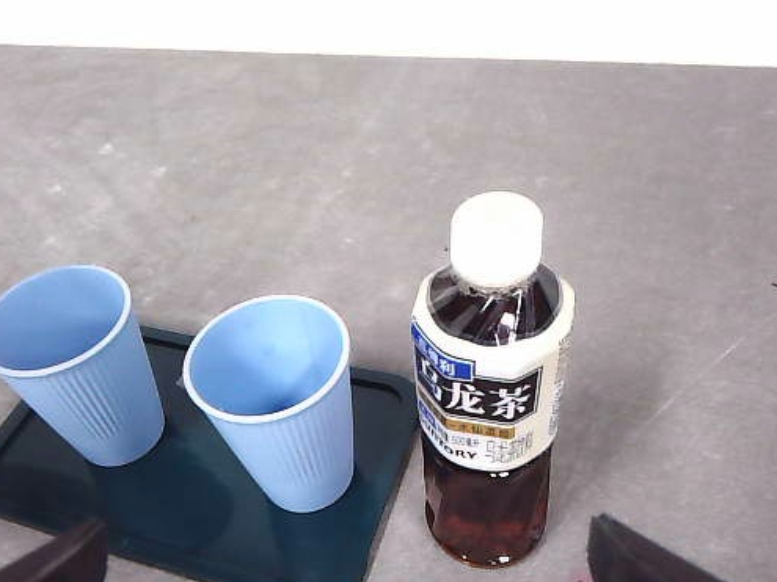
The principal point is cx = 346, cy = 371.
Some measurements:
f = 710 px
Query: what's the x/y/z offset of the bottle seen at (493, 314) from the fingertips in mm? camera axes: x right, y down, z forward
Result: (50, -49, 124)
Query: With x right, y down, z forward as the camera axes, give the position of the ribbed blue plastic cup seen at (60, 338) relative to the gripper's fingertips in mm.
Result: (-171, -49, 297)
